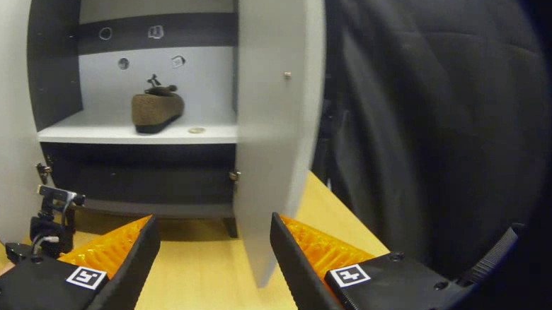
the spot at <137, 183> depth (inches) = 21
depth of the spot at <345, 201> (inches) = 44
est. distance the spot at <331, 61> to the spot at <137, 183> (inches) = 45
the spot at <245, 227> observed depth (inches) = 15
